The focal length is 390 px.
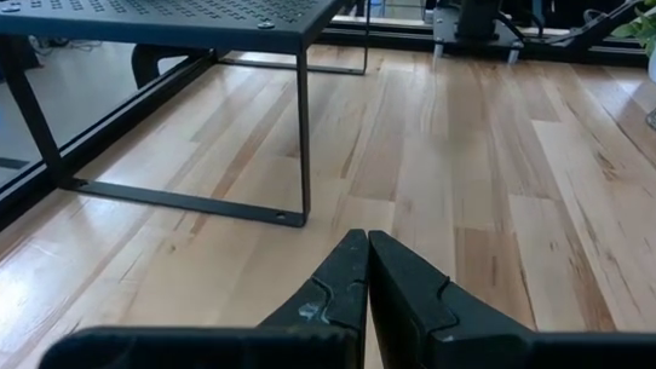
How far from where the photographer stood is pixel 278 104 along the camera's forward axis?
458 mm

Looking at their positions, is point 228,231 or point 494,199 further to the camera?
point 494,199

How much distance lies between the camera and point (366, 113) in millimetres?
440

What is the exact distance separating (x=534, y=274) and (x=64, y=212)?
34.3cm

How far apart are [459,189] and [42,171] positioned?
13.44 inches

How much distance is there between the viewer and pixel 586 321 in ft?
0.729

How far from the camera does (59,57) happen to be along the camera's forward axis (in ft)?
8.990

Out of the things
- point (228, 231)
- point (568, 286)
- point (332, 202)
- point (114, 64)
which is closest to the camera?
point (568, 286)

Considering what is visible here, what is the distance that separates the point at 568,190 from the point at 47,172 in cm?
43.2

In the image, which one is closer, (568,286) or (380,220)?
(568,286)

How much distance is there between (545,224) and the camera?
0.290 m

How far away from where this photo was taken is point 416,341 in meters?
0.064

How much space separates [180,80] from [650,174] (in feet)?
1.670

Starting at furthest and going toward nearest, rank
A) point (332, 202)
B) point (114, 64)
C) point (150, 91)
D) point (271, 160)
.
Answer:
point (114, 64), point (150, 91), point (271, 160), point (332, 202)

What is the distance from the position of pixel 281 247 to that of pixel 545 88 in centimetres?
42.1

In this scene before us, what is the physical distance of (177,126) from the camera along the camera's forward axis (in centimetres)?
41.4

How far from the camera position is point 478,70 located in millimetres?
548

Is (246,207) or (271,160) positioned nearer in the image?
(246,207)

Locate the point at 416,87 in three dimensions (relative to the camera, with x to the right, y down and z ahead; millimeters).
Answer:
(113, -123, 498)

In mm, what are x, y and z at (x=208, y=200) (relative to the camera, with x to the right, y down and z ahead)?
(-95, 13, 313)

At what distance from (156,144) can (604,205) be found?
1.314ft

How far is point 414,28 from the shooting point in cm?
63.0

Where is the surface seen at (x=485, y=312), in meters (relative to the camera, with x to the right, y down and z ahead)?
(0.025, 0.021, 0.062)
